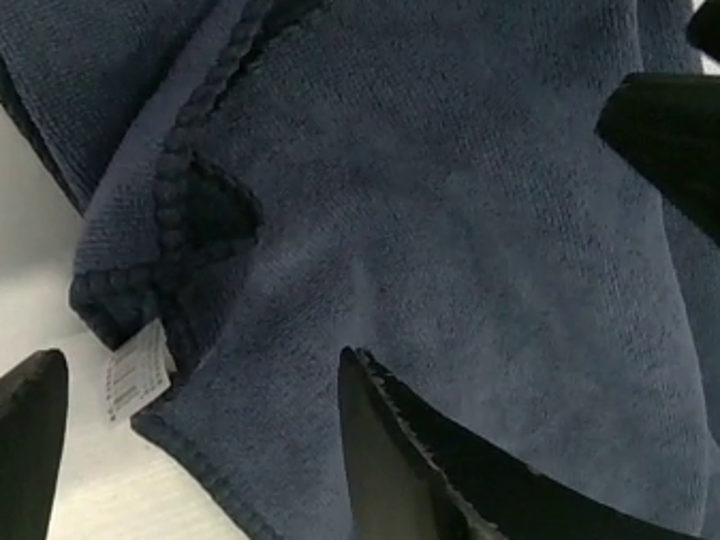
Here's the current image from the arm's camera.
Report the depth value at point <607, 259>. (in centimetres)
21.3 centimetres
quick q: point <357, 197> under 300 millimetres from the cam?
yes
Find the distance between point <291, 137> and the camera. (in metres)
0.168 metres
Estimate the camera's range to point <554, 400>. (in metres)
0.240 metres
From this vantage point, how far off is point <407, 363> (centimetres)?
20.8 centimetres
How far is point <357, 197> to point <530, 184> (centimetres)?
4.1 centimetres
